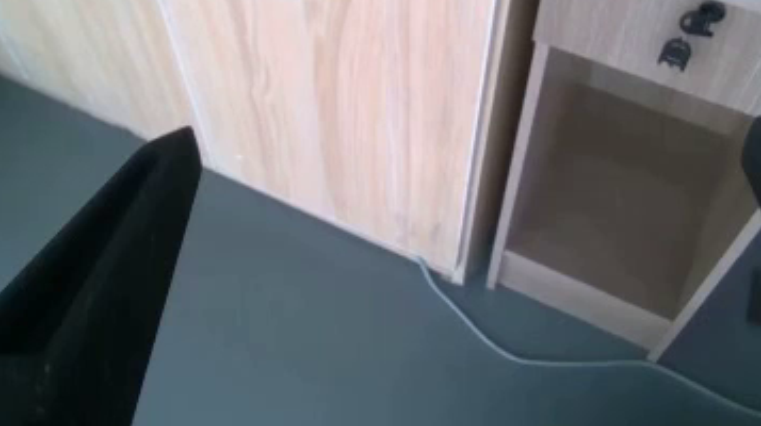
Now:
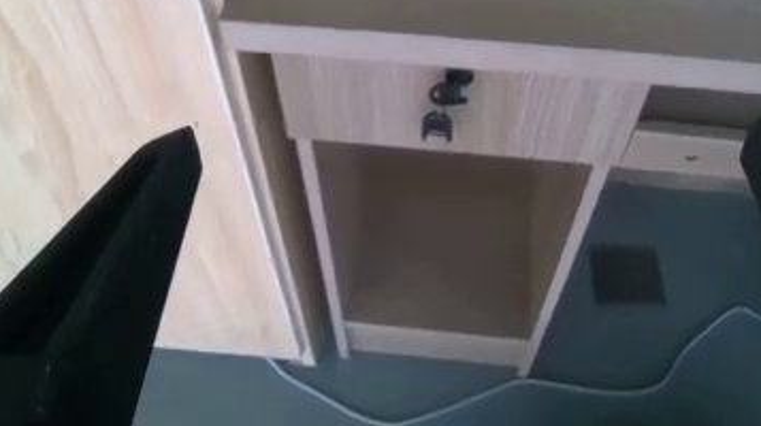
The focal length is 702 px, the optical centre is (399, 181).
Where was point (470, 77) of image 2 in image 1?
[722, 13]
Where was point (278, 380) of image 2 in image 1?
[425, 287]
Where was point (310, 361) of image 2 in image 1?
[459, 279]
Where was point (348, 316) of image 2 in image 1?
[509, 245]
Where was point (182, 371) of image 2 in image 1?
[345, 252]
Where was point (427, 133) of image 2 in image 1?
[663, 59]
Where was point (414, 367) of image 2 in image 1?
[550, 317]
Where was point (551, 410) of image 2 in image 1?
[671, 399]
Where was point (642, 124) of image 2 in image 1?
out of view
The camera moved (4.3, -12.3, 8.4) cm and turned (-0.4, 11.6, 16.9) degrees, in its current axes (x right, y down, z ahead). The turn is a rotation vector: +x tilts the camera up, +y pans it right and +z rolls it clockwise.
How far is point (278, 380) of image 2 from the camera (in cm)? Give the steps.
In image 1: (425, 287)
Lens distortion: small
Corrected for the turn = (425, 287) rotated by (0.4, -11.6, -16.9) degrees = (313, 292)
Parallax in y = 292 − 380 = -88 px
Pixels from centre = 292 − 181 = 111 px
Depth = (focal length × move down − pixels from centre × move ahead) / parallax = (702 × (-12.3) − 111 × 8.4) / (-88) = (-8634.6 − 932.4) / (-88) = -9567 / (-88) = 108.7 cm
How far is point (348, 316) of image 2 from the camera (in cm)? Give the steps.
In image 1: (509, 245)
Lens distortion: small
Corrected for the turn = (509, 245) rotated by (0.4, -11.6, -16.9) degrees = (381, 226)
Parallax in y = 226 − 316 = -90 px
Pixels from centre = 226 − 181 = 45 px
Depth = (focal length × move down − pixels from centre × move ahead) / parallax = (702 × (-12.3) − 45 × 8.4) / (-90) = (-8634.6 − 378) / (-90) = -9012.6 / (-90) = 100.1 cm
